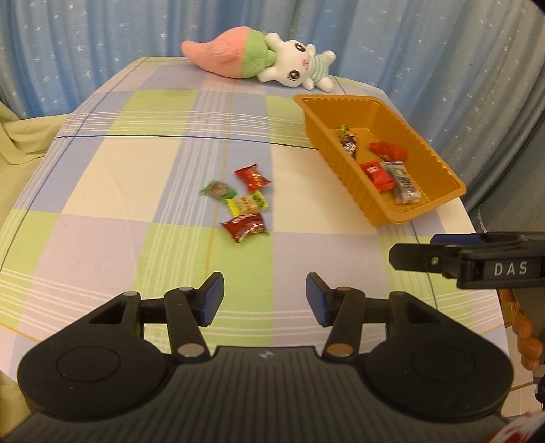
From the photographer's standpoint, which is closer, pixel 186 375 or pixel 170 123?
pixel 186 375

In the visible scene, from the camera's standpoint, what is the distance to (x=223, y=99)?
48.1 centimetres

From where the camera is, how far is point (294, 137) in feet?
1.410

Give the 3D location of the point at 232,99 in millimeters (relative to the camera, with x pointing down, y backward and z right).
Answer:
(-240, -484, -70)

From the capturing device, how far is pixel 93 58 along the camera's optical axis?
624 millimetres

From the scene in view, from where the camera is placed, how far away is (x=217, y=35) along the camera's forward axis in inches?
26.02

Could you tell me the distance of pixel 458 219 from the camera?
37.6 cm

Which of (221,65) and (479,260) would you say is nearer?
(479,260)

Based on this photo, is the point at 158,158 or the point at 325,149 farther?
the point at 325,149

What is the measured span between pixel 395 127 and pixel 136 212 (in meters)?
0.469

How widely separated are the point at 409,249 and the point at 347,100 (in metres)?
0.370

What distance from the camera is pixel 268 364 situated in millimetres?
56

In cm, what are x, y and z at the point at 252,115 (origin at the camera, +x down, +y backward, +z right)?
(-19.0, -45.6, -2.5)

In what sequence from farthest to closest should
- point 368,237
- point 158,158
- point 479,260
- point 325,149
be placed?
1. point 325,149
2. point 158,158
3. point 368,237
4. point 479,260

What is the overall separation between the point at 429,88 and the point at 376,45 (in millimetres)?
315

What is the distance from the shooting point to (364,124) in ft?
1.577

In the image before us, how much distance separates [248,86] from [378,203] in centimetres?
42.0

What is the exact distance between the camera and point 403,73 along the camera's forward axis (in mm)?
741

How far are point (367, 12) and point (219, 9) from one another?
457mm

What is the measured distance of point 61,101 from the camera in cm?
74.4

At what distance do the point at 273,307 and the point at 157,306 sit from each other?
17.6 centimetres

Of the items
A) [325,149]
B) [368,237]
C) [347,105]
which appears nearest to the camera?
[368,237]

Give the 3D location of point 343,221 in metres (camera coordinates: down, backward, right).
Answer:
(0.007, -0.331, 0.104)
